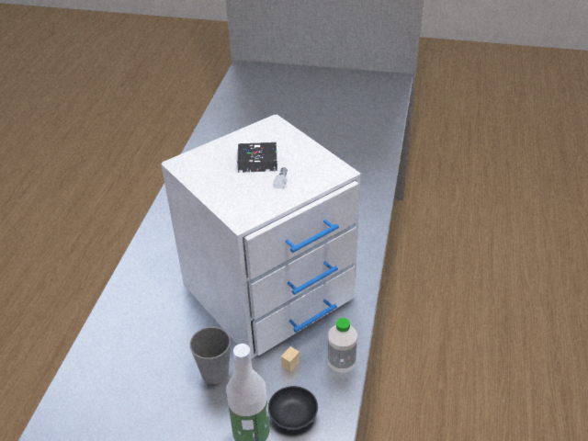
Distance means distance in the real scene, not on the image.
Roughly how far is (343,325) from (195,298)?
1.444ft

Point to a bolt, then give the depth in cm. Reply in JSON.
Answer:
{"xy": [281, 178], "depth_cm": 145.7}

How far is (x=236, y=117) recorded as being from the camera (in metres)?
2.405

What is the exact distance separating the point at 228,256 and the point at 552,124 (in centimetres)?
247.5

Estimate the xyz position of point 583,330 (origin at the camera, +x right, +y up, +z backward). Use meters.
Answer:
(1.014, -0.384, -2.433)

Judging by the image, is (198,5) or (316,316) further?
(198,5)

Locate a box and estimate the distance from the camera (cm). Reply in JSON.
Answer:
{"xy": [257, 157], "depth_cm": 151.0}

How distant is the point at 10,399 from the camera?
7.464ft

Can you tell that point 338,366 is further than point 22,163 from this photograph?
No

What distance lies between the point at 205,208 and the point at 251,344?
352mm

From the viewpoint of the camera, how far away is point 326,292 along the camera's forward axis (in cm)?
164.5

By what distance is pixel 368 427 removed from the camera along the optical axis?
2162mm

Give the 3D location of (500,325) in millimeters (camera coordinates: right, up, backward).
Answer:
(729, -372, -2458)

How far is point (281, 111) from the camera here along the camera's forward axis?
242.4 centimetres

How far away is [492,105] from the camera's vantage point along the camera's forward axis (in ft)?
11.683

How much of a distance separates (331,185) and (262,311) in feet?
1.040

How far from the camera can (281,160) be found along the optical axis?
1549mm

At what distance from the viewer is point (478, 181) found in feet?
10.124

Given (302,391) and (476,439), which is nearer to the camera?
(302,391)
